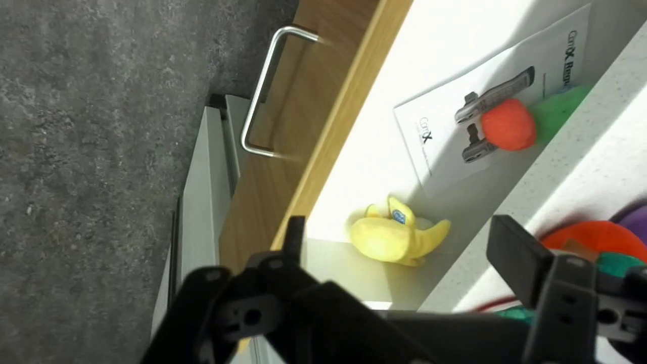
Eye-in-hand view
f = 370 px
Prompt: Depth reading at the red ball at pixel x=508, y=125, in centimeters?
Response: 40.8 cm

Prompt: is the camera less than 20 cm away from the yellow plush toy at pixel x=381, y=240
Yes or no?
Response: no

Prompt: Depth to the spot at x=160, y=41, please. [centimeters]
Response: 96.3 cm

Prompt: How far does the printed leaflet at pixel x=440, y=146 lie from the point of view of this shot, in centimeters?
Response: 43.4 cm

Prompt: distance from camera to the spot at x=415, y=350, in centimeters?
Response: 7.4 cm

